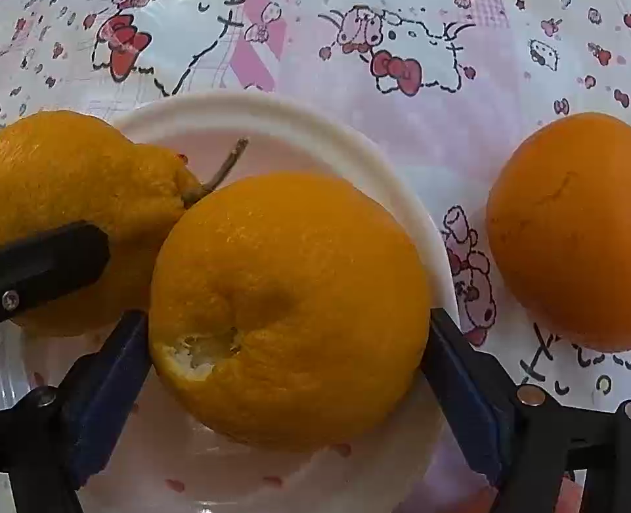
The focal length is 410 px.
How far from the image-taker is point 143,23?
0.202 m

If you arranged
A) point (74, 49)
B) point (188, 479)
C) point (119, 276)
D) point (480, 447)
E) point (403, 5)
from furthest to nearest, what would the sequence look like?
point (74, 49), point (403, 5), point (188, 479), point (119, 276), point (480, 447)

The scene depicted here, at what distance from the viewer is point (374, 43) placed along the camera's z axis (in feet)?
0.563

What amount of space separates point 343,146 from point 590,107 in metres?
0.121

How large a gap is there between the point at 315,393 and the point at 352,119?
0.389ft

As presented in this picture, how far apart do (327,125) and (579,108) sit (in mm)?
119

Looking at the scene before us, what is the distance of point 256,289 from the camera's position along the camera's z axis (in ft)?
0.289

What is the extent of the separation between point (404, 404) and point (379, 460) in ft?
0.071

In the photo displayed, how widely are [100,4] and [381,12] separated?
0.646ft

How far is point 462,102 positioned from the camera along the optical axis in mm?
158

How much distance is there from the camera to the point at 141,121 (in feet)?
0.539

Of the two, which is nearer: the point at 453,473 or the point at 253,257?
the point at 253,257

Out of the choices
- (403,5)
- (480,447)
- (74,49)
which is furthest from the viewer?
(74,49)

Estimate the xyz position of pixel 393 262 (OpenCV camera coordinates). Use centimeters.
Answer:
(1.9, 0.2, 9.6)

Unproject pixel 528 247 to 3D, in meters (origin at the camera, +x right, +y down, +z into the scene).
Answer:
(0.063, -0.001, 0.108)

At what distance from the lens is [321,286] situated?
0.087 meters

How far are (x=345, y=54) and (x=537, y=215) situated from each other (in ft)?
0.390

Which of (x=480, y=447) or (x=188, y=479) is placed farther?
(x=188, y=479)

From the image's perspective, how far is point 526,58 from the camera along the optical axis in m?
0.157

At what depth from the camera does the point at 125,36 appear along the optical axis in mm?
202

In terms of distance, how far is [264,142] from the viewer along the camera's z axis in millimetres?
160

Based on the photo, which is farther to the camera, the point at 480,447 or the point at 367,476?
the point at 367,476

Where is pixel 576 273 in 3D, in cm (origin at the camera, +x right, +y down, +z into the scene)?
(7.4, 0.7, 9.8)
